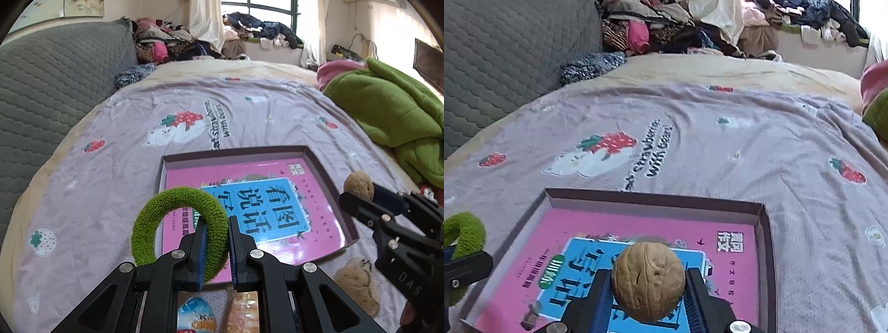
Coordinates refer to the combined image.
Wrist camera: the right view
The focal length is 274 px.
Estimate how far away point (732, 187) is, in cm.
38.7
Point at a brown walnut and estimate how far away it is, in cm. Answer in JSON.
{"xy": [648, 280], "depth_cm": 10.7}
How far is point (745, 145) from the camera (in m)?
0.469
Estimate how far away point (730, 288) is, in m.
0.259
